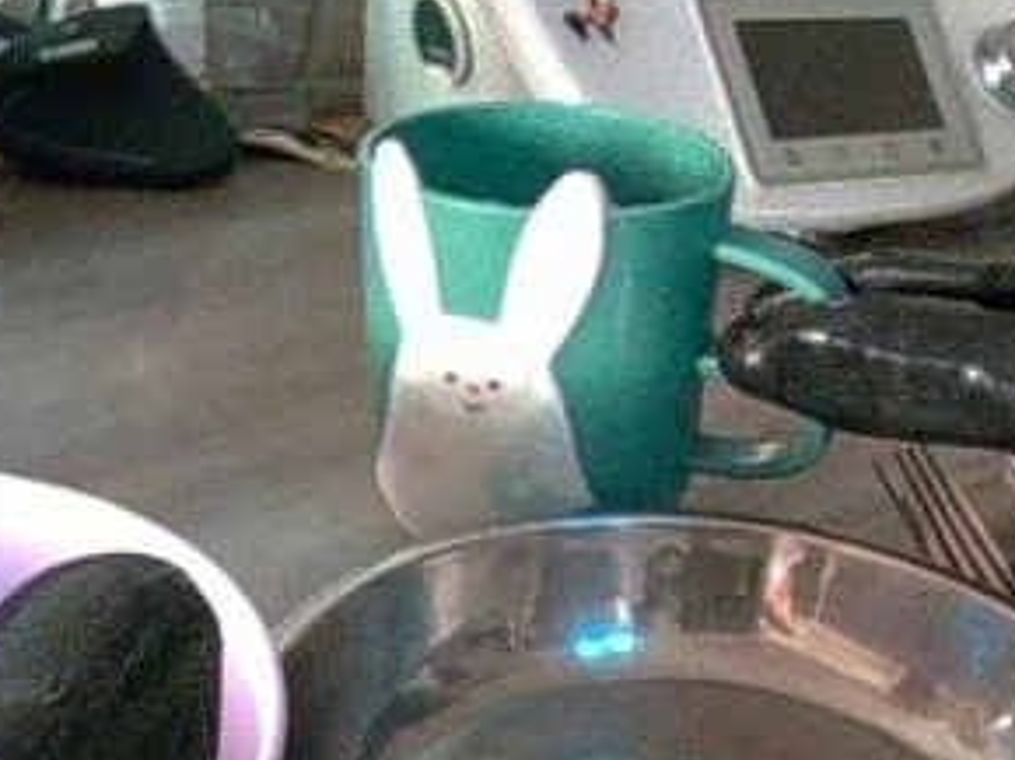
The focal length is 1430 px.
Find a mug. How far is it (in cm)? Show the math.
Position in the image: (544, 236)
Edges: (370, 327), (844, 288)
Size in the image = √((844 − 370)² + (327 − 288)²) = 476 px
Real size ≈ 9.9 cm
Depth = focal length × real size / size in the image = 1430 × 9.9 / 476 = 29.7 cm
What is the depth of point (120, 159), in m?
0.569
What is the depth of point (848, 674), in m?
0.286
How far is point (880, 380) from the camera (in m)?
0.278
